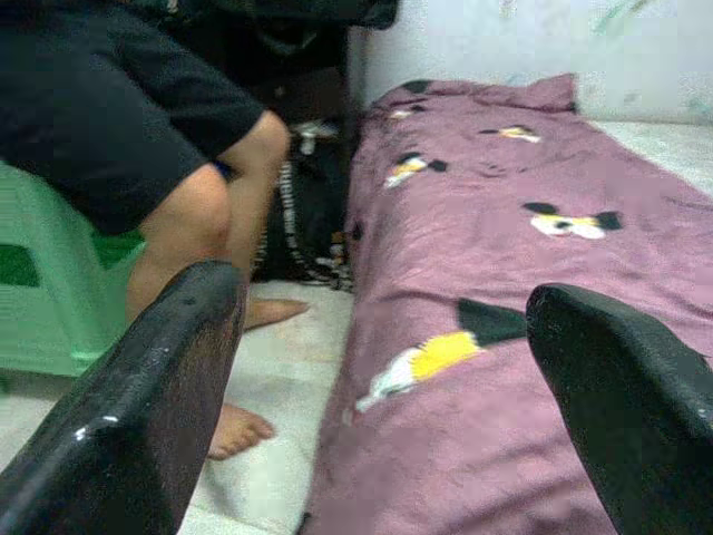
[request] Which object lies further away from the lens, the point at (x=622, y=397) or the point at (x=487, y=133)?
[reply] The point at (x=487, y=133), by depth.
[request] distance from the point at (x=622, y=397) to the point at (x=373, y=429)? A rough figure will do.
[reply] 0.28 m or so.
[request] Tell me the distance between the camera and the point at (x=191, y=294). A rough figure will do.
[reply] Roughly 0.08 m.
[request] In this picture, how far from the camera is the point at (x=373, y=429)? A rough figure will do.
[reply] Somewhere near 0.33 m.
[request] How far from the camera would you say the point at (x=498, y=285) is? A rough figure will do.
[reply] Depth: 0.49 m.
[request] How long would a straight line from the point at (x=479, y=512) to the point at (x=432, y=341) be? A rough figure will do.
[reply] It's about 0.19 m.
